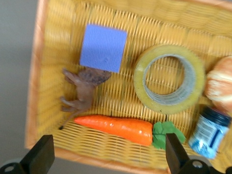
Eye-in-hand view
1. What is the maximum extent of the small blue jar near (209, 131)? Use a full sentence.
The actual length of the small blue jar near (209, 131) is close to 0.078 meters.
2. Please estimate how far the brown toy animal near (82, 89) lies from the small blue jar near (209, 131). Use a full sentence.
Taking depth into account, the brown toy animal near (82, 89) and the small blue jar near (209, 131) are 0.223 meters apart.
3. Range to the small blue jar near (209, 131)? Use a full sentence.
The small blue jar near (209, 131) appears at a camera distance of 0.314 meters.
